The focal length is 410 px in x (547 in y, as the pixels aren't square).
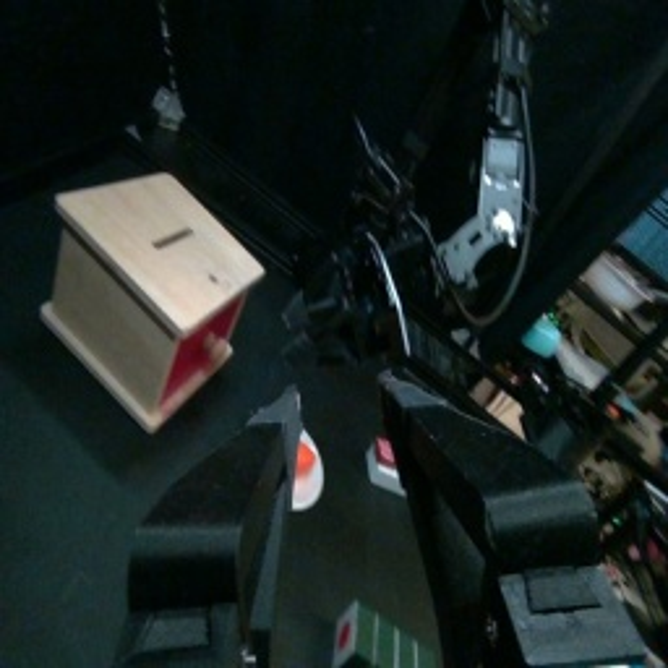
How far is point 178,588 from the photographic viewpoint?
69 mm

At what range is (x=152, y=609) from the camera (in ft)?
0.225

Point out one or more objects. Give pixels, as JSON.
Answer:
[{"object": "drawer", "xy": [155, 290]}]
